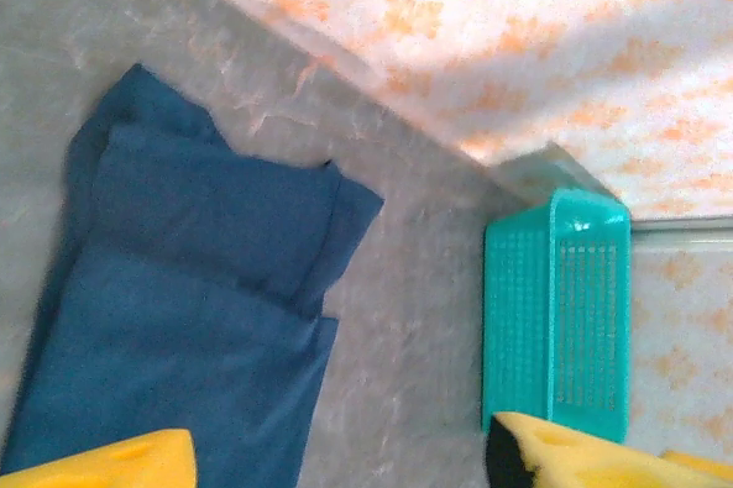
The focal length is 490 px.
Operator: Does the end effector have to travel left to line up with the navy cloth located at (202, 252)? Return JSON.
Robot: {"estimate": true}
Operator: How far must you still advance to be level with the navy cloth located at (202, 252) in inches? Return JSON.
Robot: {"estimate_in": 9.7}
